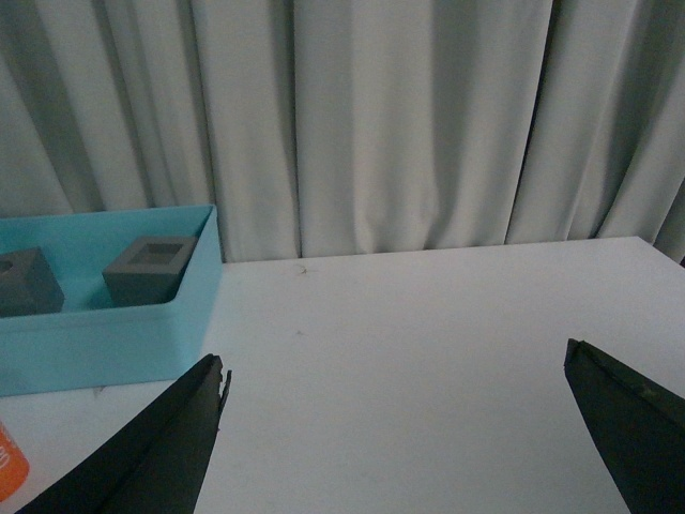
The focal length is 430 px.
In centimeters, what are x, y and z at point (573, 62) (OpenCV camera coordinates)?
(28.7, -24.9, 52.7)

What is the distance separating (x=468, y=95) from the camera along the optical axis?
54.9 centimetres

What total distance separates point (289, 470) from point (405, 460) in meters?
0.099

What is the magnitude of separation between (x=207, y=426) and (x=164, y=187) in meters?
0.543

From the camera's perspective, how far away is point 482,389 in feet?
1.421

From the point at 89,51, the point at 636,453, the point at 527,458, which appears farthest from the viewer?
the point at 89,51

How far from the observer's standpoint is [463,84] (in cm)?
54.4

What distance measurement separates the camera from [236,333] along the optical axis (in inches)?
20.19

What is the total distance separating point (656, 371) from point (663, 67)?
393mm

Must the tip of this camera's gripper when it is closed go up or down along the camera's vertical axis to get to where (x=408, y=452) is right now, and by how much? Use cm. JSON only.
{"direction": "down", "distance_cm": 14.5}

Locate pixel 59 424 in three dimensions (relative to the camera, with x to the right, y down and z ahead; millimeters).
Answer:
(-271, 155, 404)

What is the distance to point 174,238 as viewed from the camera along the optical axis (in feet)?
1.782

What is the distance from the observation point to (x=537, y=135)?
0.584 m

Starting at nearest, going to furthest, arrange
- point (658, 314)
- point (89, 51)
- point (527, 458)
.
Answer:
point (527, 458), point (89, 51), point (658, 314)

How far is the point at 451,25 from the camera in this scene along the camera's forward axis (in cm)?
51.3

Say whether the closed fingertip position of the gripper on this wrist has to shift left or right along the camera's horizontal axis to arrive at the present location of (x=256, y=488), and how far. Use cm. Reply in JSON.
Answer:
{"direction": "left", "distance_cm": 7.9}

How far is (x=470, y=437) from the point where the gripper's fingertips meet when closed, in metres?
0.334

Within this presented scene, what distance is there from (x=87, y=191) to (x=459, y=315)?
0.526 meters

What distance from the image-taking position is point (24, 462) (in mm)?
356

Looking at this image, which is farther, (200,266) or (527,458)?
(200,266)

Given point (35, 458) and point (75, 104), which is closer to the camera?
point (35, 458)

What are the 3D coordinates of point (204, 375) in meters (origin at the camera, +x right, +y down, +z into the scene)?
(-0.029, 0.024, 0.089)

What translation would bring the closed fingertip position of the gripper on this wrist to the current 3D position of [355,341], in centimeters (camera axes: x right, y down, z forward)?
(0.7, 7.0, 39.9)

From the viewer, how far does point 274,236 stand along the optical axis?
635mm

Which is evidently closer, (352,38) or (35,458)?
(35,458)

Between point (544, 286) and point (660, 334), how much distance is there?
0.141 metres

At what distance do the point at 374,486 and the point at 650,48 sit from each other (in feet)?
2.066
